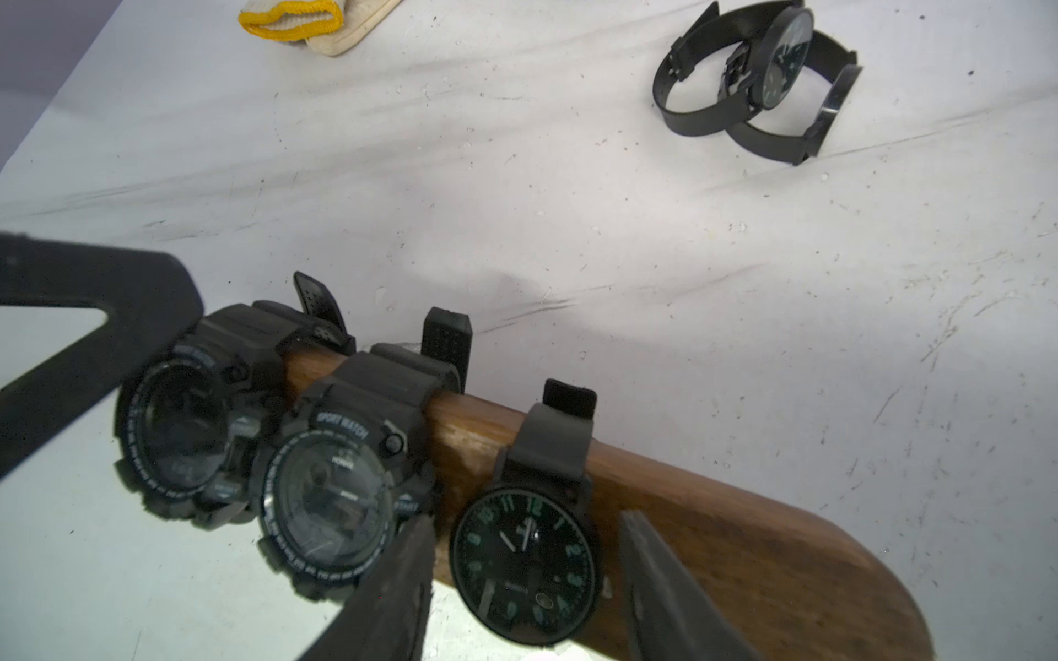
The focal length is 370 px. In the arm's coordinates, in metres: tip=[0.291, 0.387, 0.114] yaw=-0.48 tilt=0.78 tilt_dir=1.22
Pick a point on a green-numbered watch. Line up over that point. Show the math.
Green-numbered watch: at (527, 560)
Where the gripper would land: (524, 534)
Error right in the image ≈ 0.001 m
Error up in the image ≈ -0.006 m
Image right, in the arm's axes = (cos(yaw), sin(yaw)) = (cos(-0.48), sin(-0.48)) = (0.887, -0.462)
Image up, in the arm's axes = (-sin(yaw), cos(yaw)) = (0.462, 0.887)
Move = error right · image right + error up · image up = 0.001 · (0.887, -0.462) + (-0.006) · (0.462, 0.887) = (-0.002, -0.006) m
Goal = tip + move = (0.291, 0.387) + (-0.002, -0.006) = (0.289, 0.381) m
Distance to move = √((-0.002)² + (-0.006)²) = 0.006 m
Lined up to begin with (within 0.02 m)? 0.006 < 0.02, so yes
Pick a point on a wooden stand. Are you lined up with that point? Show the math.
Wooden stand: at (714, 532)
Where the gripper would land: (524, 534)
Error right in the image ≈ 0.049 m
Error up in the image ≈ 0.001 m
Image right, in the arm's axes = (cos(yaw), sin(yaw)) = (cos(-0.48), sin(-0.48)) = (0.887, -0.462)
Image up, in the arm's axes = (-sin(yaw), cos(yaw)) = (0.462, 0.887)
Move = error right · image right + error up · image up = 0.049 · (0.887, -0.462) + 0.001 · (0.462, 0.887) = (0.044, -0.022) m
Goal = tip + move = (0.291, 0.387) + (0.044, -0.022) = (0.335, 0.365) m
Distance to move = √(0.044² + (-0.022)²) = 0.049 m
Lined up (within 0.02 m)? 0.049 ≥ 0.02, so no
